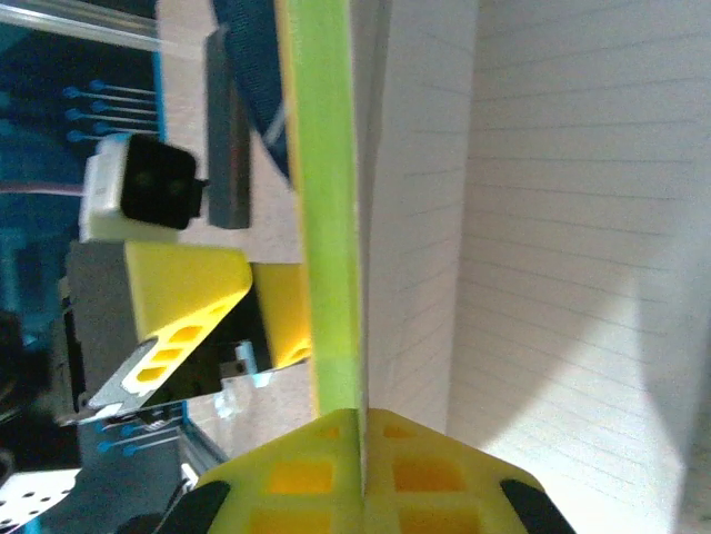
- depth at the point at [479, 46]: 17.8 centimeters
- lined white pages in view: yes
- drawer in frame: no
